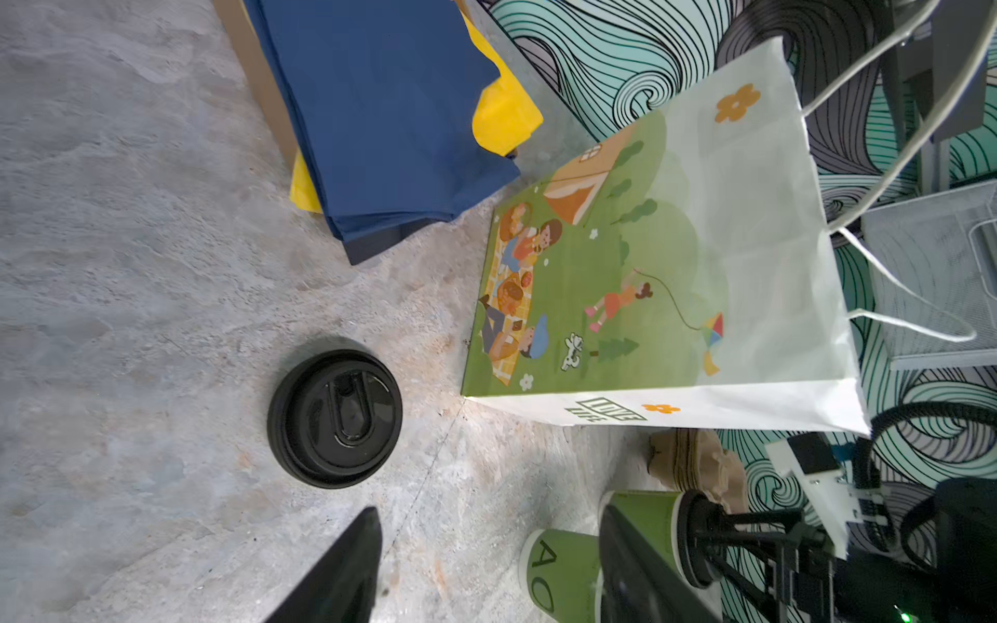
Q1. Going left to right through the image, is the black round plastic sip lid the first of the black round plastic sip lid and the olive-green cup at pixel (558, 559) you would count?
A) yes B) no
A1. A) yes

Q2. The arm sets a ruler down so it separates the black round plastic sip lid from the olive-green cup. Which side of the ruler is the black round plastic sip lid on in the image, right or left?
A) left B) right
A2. A) left

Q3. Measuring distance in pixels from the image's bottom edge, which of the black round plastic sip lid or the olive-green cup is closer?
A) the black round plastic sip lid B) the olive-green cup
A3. B) the olive-green cup

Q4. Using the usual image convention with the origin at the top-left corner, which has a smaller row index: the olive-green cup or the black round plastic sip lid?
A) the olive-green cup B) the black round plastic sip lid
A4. B) the black round plastic sip lid

